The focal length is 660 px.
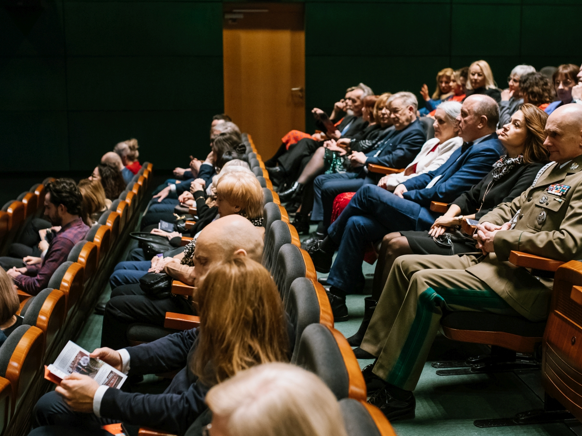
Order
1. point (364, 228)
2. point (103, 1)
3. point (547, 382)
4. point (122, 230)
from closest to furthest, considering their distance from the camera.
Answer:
1. point (547, 382)
2. point (364, 228)
3. point (122, 230)
4. point (103, 1)

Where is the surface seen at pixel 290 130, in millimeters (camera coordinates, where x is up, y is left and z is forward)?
(1155, 8, 8605)

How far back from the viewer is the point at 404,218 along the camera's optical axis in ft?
10.9

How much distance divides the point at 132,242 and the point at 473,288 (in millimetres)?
3631

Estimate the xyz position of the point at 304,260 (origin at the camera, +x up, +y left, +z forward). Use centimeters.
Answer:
(-13, -4, 205)

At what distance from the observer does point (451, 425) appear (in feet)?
7.60

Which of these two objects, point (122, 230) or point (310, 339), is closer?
point (310, 339)

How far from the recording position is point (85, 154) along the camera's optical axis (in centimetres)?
830

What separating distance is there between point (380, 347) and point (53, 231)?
2304 millimetres

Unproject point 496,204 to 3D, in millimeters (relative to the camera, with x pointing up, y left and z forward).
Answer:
(63, -949, 2999)

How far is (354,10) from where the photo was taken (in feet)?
26.7

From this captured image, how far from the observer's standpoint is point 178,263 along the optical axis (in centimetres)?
260

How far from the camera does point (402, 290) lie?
252 centimetres

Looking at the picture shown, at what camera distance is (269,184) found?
3.91m

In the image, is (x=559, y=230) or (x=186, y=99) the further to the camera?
(x=186, y=99)

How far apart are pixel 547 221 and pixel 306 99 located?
6.23 metres

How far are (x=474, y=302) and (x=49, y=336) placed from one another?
4.86 ft

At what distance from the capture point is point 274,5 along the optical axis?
26.9 feet

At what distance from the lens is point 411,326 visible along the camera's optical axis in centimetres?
235

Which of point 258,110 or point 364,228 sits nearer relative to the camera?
point 364,228

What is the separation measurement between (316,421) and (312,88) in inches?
302

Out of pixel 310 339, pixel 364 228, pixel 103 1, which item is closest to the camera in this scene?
pixel 310 339

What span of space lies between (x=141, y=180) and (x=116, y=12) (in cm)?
316
